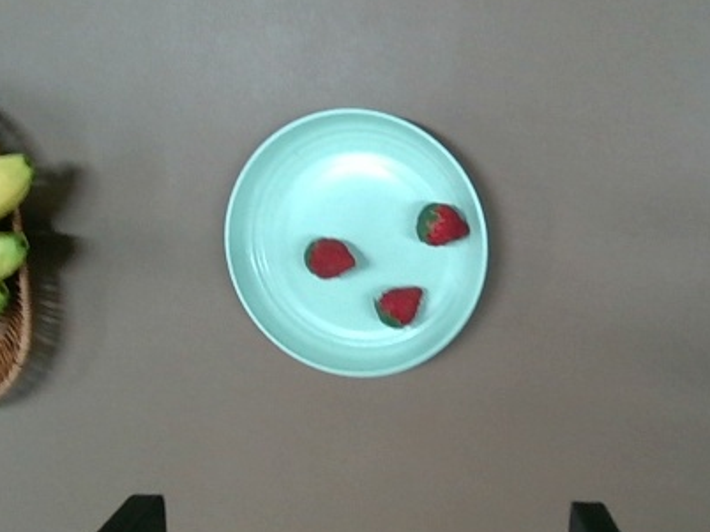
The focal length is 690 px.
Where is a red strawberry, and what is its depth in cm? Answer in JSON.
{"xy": [444, 225], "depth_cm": 48.5}
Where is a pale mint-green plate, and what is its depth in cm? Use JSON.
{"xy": [348, 175], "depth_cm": 51.5}
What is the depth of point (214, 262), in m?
0.553
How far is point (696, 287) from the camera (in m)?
0.494
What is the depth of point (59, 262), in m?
0.577
